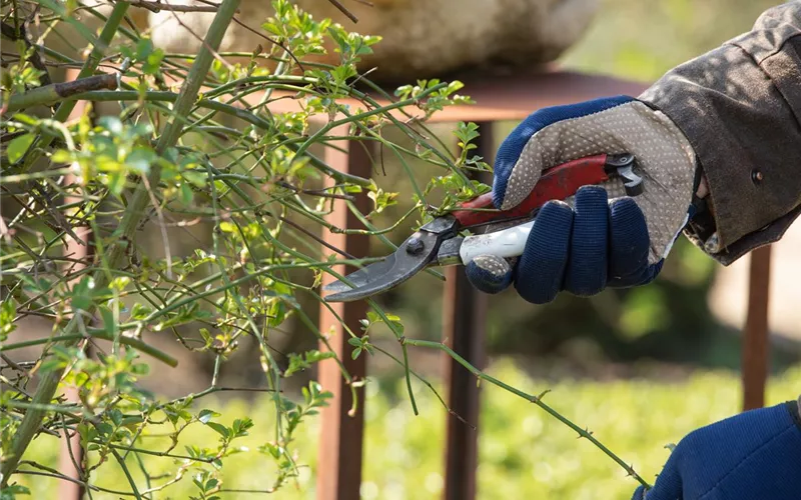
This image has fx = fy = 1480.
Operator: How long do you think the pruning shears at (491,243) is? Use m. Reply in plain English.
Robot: close to 0.202 m
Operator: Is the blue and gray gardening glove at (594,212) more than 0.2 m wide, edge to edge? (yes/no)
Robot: No.
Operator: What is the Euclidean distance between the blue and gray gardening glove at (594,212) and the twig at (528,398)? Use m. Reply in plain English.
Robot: 0.133 m or so.
